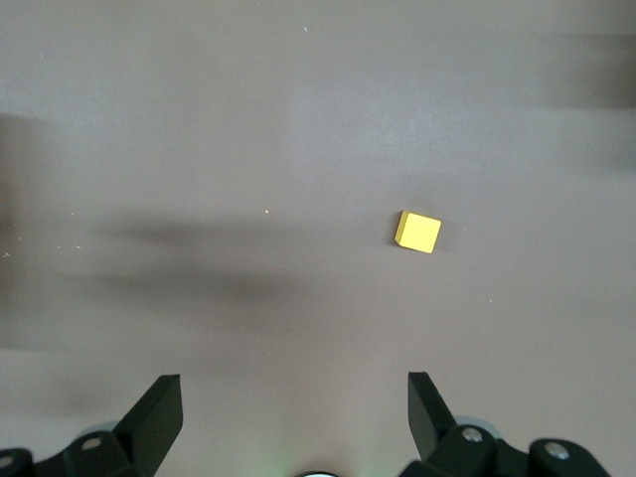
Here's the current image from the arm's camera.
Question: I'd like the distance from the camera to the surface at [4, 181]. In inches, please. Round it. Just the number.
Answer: 24

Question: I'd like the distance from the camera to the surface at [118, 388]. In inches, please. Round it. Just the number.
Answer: 27

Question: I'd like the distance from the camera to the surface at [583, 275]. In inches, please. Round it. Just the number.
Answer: 24

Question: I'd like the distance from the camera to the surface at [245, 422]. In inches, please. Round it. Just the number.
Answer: 27

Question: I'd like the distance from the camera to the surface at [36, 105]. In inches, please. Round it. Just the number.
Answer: 23

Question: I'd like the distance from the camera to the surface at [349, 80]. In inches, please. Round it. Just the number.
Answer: 22

